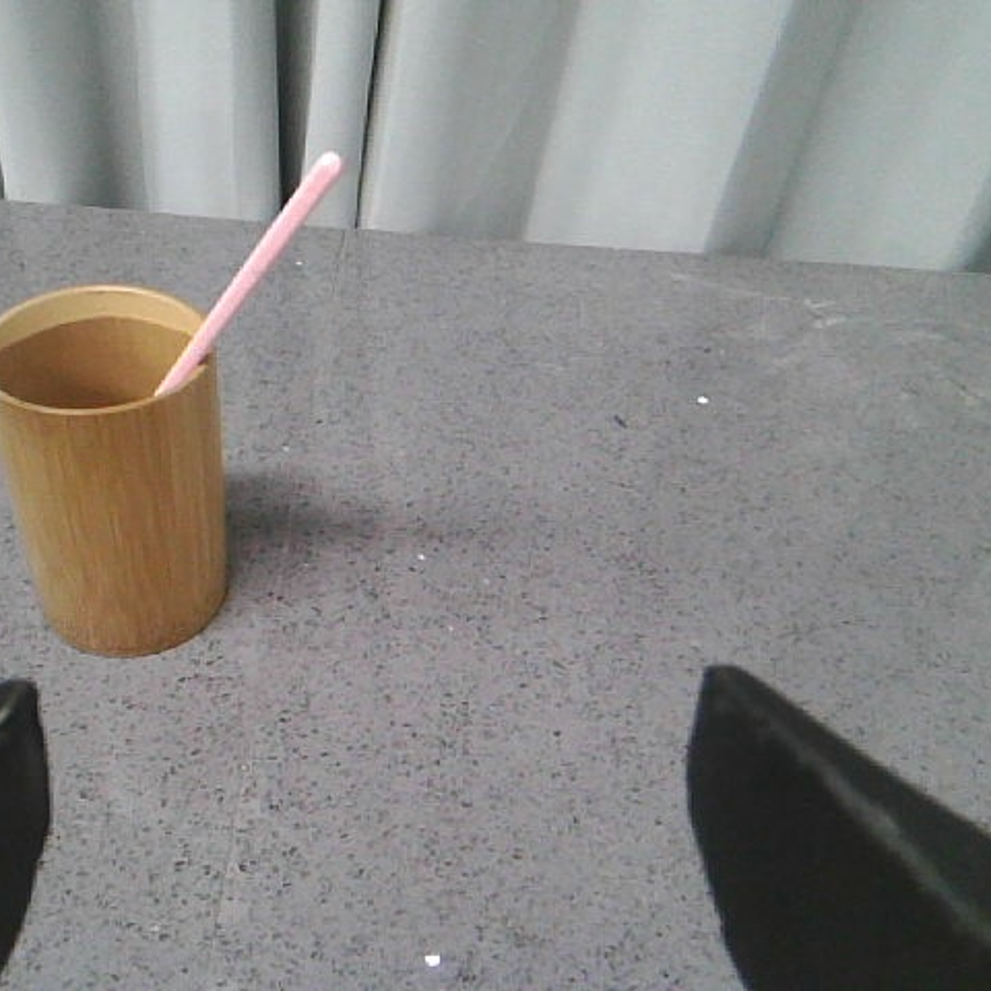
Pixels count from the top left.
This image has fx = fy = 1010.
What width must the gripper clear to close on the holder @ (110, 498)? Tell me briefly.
0.076 metres wide.
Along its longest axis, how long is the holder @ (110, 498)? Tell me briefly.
0.147 metres, roughly.
